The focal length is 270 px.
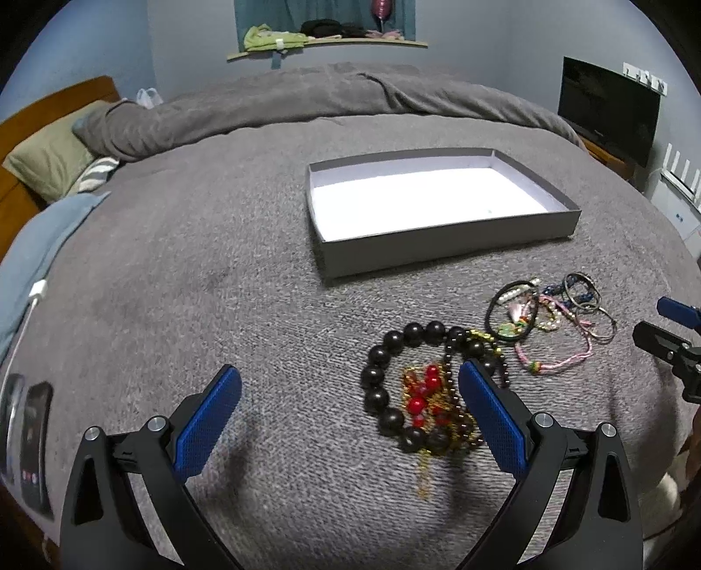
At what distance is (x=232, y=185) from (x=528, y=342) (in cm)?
42.0

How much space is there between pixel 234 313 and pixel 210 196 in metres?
0.25

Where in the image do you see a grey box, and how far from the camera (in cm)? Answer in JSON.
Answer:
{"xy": [443, 246], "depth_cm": 20.8}

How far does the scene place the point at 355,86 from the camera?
1.990 ft

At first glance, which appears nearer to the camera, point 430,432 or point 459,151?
point 430,432

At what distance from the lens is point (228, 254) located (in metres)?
0.25

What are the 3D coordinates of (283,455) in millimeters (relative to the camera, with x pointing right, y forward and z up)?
(-36, 122, -89)

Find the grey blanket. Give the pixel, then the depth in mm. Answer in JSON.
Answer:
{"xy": [197, 263], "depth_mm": 247}

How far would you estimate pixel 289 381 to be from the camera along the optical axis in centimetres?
15.6

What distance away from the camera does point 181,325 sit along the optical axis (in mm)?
192

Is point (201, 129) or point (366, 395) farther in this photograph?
point (201, 129)

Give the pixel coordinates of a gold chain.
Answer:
(424, 478)

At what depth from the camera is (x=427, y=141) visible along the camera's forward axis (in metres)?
0.46

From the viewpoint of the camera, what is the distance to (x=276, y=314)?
19.8cm

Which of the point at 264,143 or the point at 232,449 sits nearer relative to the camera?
the point at 232,449

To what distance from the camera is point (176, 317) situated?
198 millimetres

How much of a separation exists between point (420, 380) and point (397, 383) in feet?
0.04

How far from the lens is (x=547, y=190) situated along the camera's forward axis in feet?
0.86

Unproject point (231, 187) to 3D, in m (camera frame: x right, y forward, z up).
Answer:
(-0.182, 0.364, 0.157)

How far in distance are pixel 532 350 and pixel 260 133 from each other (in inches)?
27.19
